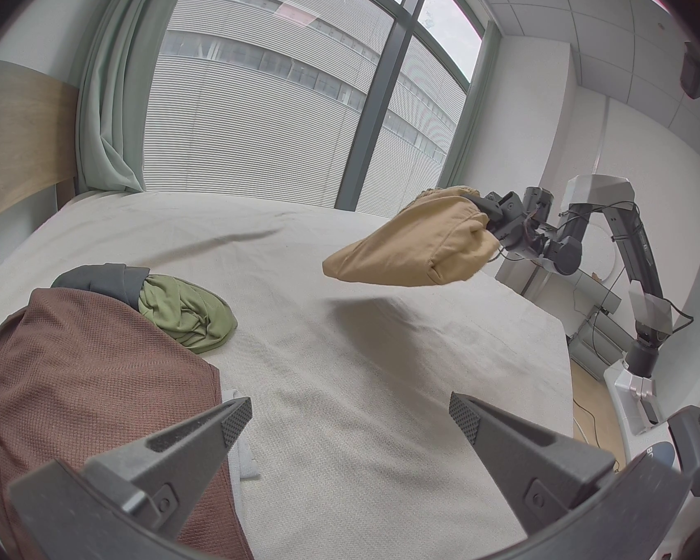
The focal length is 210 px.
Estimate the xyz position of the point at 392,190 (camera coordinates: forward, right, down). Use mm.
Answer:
(1694, 350, -744)

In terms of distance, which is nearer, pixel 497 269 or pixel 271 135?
pixel 271 135

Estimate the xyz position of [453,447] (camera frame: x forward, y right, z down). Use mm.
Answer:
(186, 121, 190)

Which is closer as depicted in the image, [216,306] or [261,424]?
[261,424]

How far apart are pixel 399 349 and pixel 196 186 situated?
46.71 inches

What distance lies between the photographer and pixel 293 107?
3.269 feet

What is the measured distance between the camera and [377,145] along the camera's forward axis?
1393 mm

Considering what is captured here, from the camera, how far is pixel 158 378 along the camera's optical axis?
0.434ft

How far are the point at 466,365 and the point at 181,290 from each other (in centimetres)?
45.1

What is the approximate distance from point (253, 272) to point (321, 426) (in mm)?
299

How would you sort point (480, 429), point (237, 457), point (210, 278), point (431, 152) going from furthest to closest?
1. point (431, 152)
2. point (210, 278)
3. point (237, 457)
4. point (480, 429)

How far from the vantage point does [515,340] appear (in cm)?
46.3

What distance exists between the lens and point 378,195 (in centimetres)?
163.6

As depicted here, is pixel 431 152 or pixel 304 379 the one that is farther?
pixel 431 152

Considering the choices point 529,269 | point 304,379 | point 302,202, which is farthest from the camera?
point 529,269

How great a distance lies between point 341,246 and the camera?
0.665 meters

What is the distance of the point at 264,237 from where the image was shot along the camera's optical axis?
54.9 cm

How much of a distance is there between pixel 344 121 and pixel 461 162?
3.957 feet

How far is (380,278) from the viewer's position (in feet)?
0.847

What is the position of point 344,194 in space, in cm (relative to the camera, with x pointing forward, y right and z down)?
(149.4, -4.2, -62.0)

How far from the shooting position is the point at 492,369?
0.334 m

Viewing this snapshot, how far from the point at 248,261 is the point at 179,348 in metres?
0.258

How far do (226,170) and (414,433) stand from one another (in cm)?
128.8
